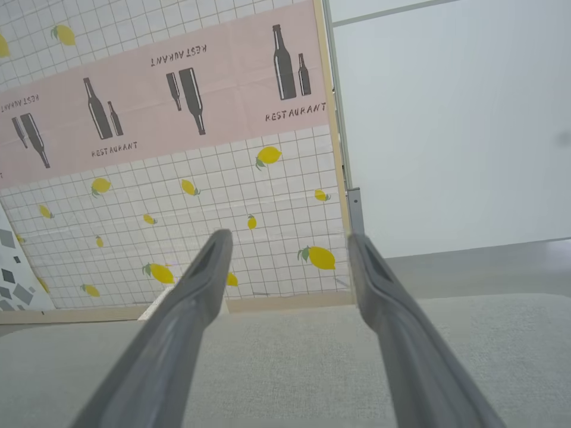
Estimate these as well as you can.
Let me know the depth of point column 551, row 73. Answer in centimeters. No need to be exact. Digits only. 84
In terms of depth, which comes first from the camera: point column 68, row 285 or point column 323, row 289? point column 323, row 289
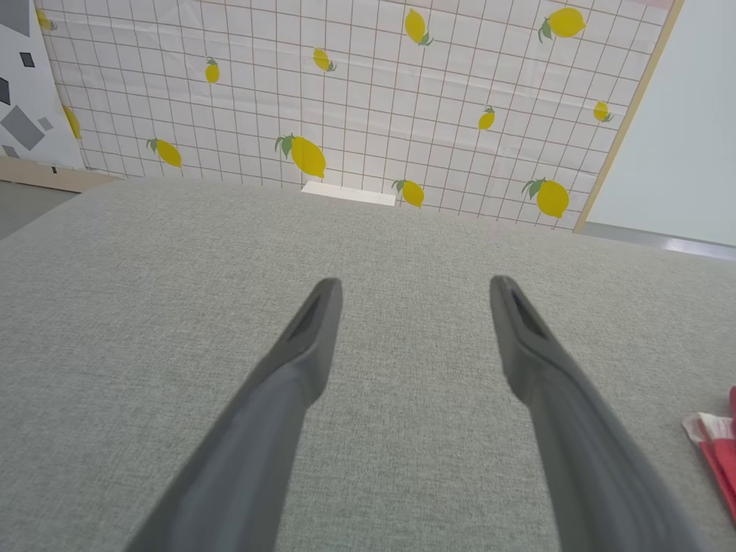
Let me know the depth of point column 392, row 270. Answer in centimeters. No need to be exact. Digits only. 29
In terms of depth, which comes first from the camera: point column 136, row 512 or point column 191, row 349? point column 136, row 512
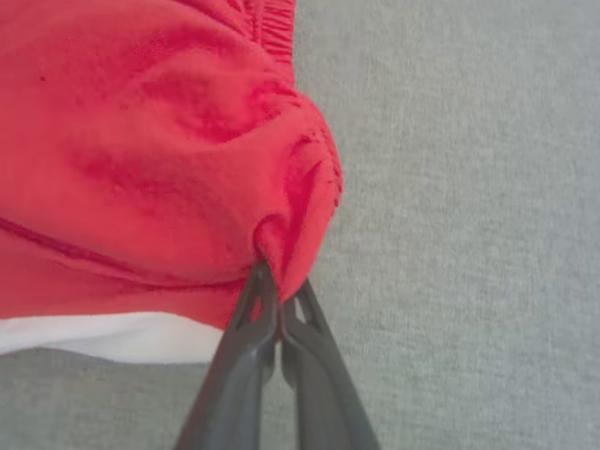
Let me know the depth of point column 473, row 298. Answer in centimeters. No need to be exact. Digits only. 17
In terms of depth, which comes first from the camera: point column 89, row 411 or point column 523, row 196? point column 89, row 411
